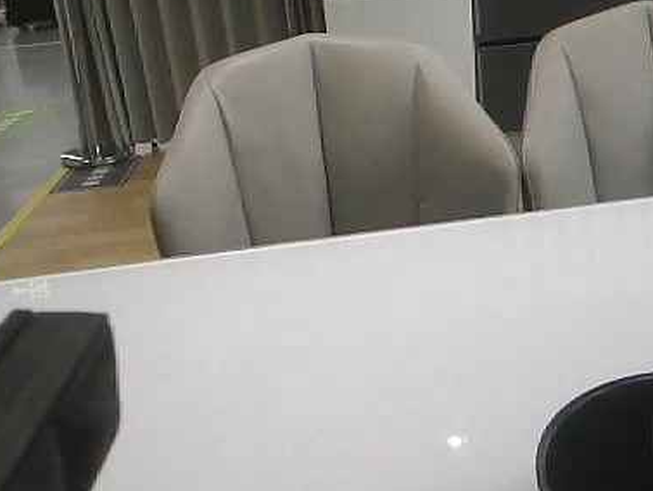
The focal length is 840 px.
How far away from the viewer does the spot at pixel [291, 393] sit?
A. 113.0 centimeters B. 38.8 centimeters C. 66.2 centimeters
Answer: C
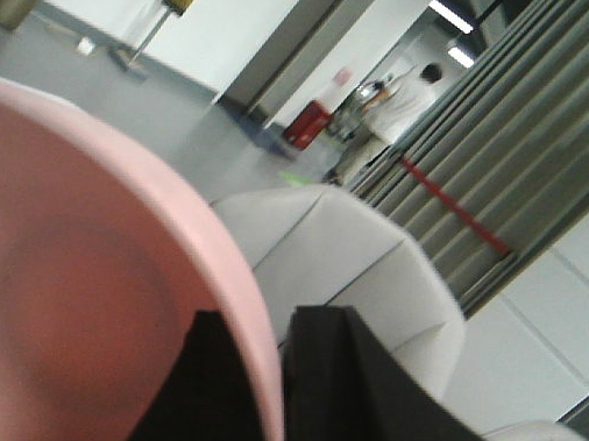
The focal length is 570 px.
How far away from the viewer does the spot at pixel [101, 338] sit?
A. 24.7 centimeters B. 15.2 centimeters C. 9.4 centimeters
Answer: B
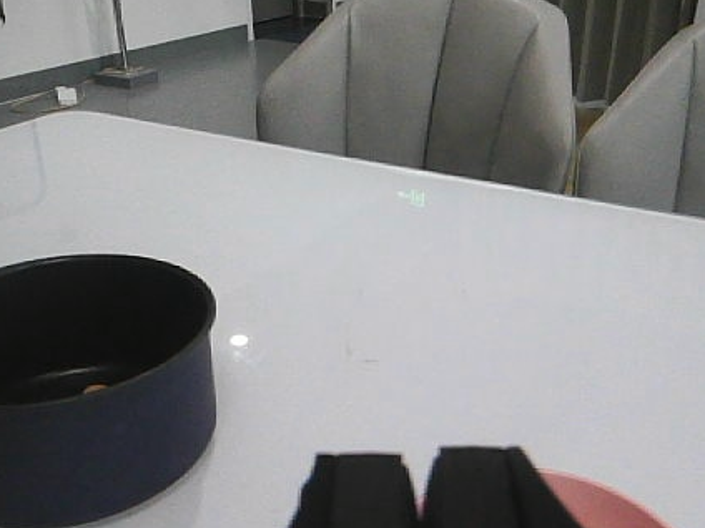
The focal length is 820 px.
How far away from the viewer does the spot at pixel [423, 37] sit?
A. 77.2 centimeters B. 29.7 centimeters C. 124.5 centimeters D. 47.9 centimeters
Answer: C
